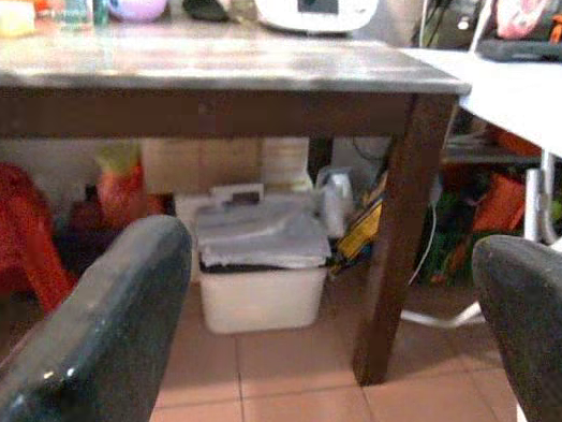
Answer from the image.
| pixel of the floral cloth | not in view |
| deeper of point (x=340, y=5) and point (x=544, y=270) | point (x=340, y=5) |
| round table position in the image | round table not visible |
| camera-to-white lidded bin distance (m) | 0.966 |
